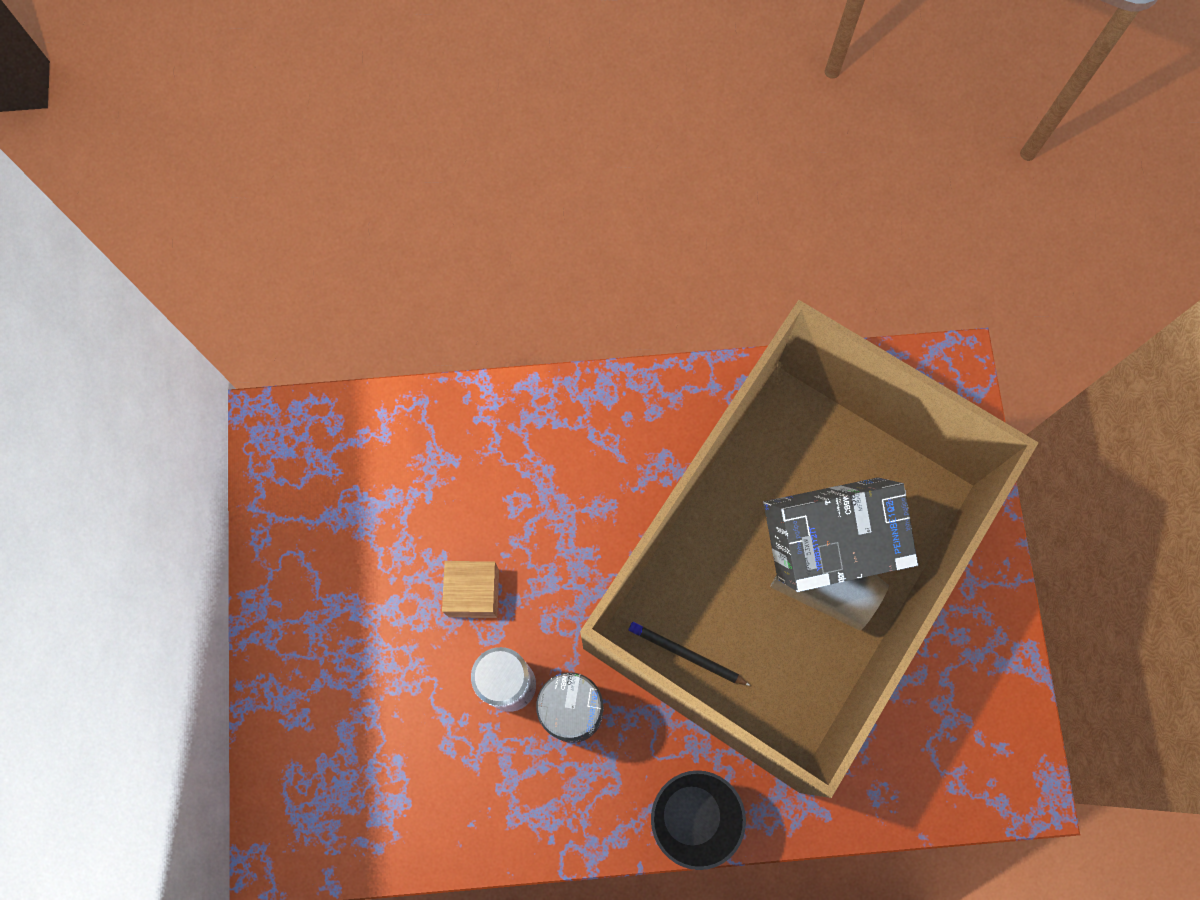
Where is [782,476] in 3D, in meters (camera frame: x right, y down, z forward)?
(0.195, 0.028, 1.258)

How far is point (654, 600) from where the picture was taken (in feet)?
4.01

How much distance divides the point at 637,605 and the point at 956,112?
4.373ft

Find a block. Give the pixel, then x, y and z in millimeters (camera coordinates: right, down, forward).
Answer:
(470,589), at (-130, 140, 1179)

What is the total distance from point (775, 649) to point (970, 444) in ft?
0.94

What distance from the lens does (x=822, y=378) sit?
1.24m

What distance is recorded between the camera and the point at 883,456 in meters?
1.26

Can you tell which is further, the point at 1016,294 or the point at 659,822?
the point at 1016,294

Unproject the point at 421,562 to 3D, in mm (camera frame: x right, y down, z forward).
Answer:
(-188, 119, 1238)

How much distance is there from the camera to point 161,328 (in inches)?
43.05

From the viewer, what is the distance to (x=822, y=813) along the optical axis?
1.17 metres

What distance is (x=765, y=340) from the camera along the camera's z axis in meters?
2.01

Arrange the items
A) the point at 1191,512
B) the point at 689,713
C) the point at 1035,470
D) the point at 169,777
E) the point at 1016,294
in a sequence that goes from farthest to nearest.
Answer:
the point at 1016,294, the point at 1035,470, the point at 1191,512, the point at 689,713, the point at 169,777

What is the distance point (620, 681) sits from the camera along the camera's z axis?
3.955 feet

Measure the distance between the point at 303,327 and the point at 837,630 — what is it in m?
1.17

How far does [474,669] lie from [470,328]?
1033 mm

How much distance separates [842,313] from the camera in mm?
2025

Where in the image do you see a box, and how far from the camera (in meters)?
[840,533], 1.090 meters

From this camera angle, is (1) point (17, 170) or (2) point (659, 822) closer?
(1) point (17, 170)
